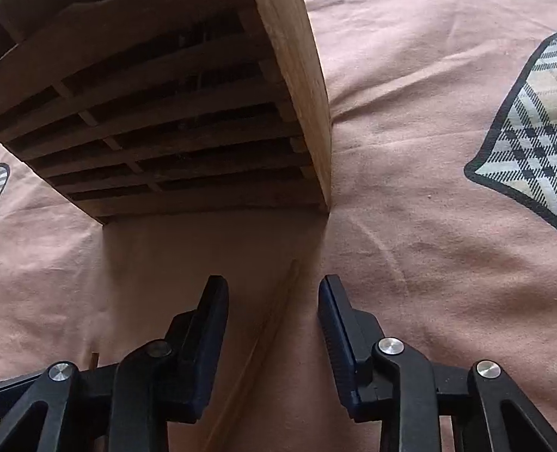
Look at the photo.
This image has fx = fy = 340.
<question>So how far is the point at (x=19, y=348) from the point at (x=126, y=394) (m)?</question>
<answer>Around 0.161 meters.</answer>
<question>quick q: the point at (x=184, y=181) under 0.08 meters from the cam?</question>
<answer>No.</answer>
<question>Estimate the distance from the camera to the point at (x=105, y=316). I need it in m.</question>
<answer>Around 0.149 meters.</answer>
<question>I need to know: is the point at (x=304, y=289) nearer the camera than the point at (x=19, y=348) is?</question>
<answer>Yes.</answer>
<question>How far off is the point at (x=317, y=5) from whoever took this picture (m)?</question>
<answer>Around 0.232 meters.</answer>
<question>At what distance from the camera does the point at (x=146, y=338) appear (m)?</question>
<answer>Around 0.137 meters.</answer>
<question>is the camera less than 0.039 meters away from the point at (x=126, y=394)</question>
<answer>No.</answer>
